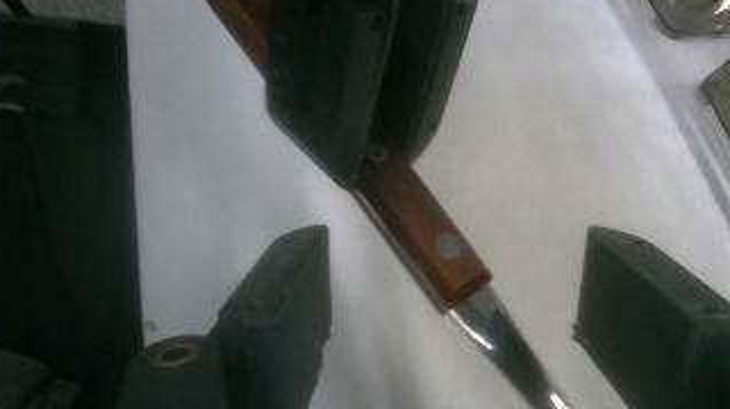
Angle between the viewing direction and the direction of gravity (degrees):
29°
